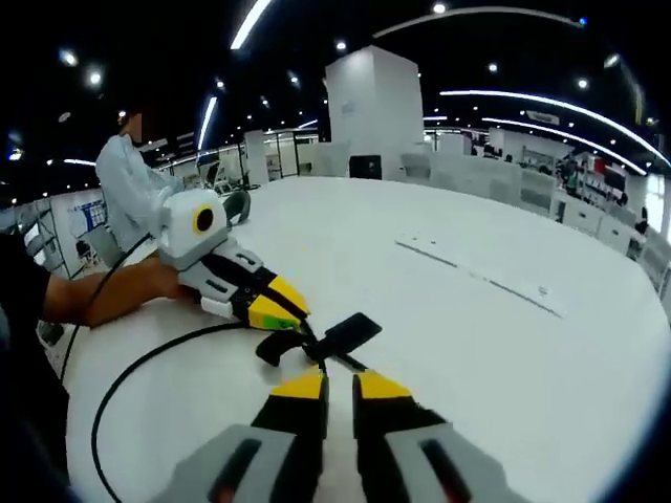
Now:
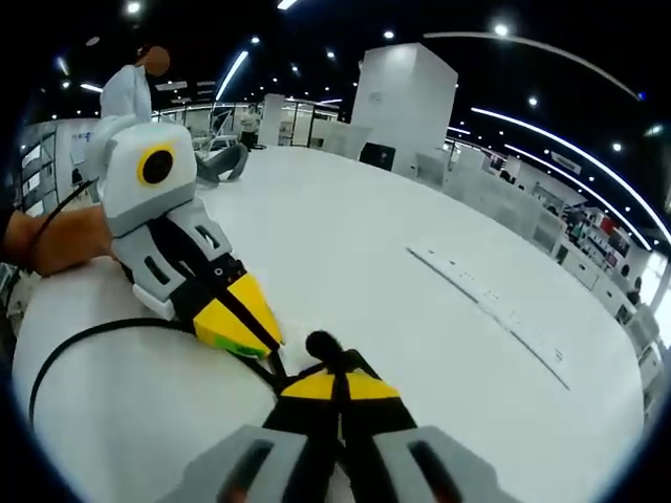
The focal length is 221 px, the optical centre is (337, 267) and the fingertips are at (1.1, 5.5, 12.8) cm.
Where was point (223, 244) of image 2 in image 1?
[257, 262]
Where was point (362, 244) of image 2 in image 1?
[358, 245]
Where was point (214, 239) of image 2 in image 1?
[250, 260]
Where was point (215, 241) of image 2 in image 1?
[251, 261]
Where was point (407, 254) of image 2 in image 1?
[396, 245]
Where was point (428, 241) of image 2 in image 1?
[413, 231]
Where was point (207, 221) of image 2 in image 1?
[242, 250]
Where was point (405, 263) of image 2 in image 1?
[394, 252]
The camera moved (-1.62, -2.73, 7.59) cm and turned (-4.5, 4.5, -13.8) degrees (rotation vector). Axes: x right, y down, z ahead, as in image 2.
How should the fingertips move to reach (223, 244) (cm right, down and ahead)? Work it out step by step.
Match in image 1: (257, 262)
Lens distortion: too large to triangulate
Depth by eye ≈ 13.7 cm
Right of the camera ≈ -7.8 cm
Down from the camera ≈ -1.5 cm
From the fingertips = (right, down, depth) − fingertips = (-7.8, -1.5, 13.7) − (1.1, 5.5, 12.8) = (-8.9, -7.0, 0.9) cm
Between the fingers? no
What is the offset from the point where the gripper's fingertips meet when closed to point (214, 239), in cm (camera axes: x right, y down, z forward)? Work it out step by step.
Match in image 1: (250, 260)
Lens distortion: too large to triangulate
Depth by eye ≈ 13.5 cm
Right of the camera ≈ -8.5 cm
Down from the camera ≈ -1.9 cm
From the fingertips = (right, down, depth) − fingertips = (-8.5, -1.9, 13.5) − (1.1, 5.5, 12.8) = (-9.6, -7.4, 0.7) cm
Between the fingers? no
